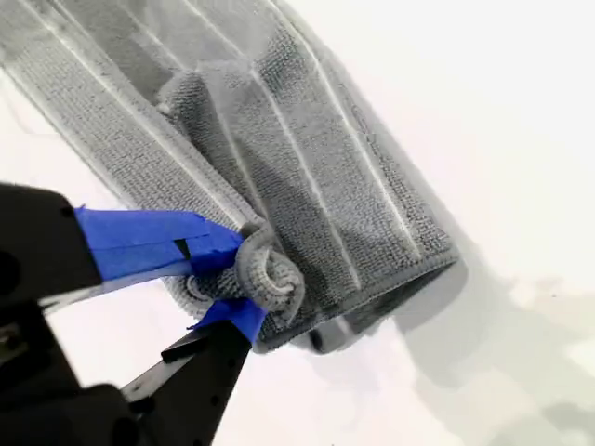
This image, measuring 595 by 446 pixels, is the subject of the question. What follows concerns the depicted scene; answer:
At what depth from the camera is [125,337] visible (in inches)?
12.63

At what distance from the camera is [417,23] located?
163 millimetres

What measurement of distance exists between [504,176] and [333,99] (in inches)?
2.85

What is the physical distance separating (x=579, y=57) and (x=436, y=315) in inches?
4.43

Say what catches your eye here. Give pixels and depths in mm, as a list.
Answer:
- towel [307,158]: 172 mm

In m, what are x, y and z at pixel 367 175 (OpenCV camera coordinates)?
(0.026, -0.019, 0.165)

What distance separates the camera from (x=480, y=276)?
6.87 inches

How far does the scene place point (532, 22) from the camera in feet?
0.478

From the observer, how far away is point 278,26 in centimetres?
17.7

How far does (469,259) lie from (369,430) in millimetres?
108

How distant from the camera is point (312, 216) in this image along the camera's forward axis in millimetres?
171

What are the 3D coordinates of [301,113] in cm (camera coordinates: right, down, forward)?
(0.0, -4.5, 17.4)

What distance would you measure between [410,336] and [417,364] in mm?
14

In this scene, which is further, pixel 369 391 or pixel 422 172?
pixel 369 391

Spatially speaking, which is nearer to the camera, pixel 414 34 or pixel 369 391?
pixel 414 34

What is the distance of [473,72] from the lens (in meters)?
0.158

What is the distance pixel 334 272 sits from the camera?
168mm

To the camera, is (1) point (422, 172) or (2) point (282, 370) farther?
(2) point (282, 370)
